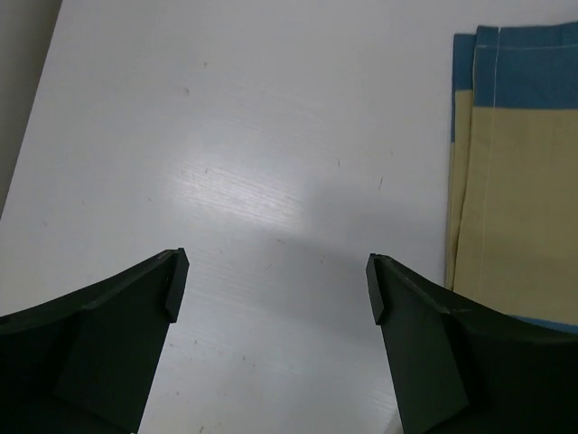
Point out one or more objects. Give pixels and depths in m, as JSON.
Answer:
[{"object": "placemat", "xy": [515, 181], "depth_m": 0.334}]

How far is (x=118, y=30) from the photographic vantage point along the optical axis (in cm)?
36.1

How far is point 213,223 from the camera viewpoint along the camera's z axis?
358 mm

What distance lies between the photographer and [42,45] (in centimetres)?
37.7

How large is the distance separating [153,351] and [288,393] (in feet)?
0.886

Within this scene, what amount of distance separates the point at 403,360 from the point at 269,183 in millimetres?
262

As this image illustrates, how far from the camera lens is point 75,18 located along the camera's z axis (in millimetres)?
364

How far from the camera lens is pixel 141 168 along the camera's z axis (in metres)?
0.362

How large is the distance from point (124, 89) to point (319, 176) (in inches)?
8.66

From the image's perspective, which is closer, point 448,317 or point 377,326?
point 448,317

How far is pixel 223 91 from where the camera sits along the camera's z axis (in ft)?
1.165

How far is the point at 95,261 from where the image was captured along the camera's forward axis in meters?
0.368

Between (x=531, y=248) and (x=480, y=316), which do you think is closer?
(x=480, y=316)

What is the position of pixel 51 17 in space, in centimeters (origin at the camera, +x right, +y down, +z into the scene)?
(-25.4, -21.7, 37.6)

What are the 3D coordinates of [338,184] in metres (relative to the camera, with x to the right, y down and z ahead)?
(0.048, -0.035, 0.348)

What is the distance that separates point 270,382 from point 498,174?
0.302 m

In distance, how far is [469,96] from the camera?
33.8cm
